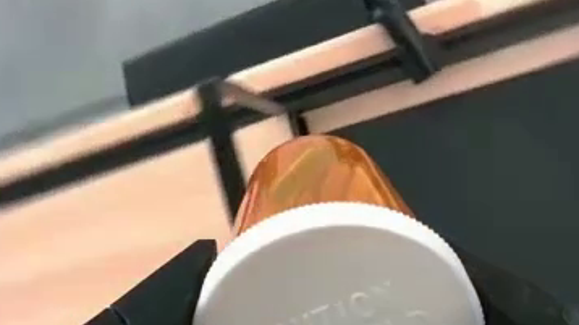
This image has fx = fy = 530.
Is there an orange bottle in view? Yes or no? Yes.
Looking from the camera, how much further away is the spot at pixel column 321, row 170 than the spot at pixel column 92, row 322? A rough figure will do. 4 cm.
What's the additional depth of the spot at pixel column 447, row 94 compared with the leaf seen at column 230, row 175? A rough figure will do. This photo doesn't show any leaf.
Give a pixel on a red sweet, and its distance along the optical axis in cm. No red sweet in view, so I can't say.
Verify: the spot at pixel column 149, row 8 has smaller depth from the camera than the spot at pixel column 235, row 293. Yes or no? No.
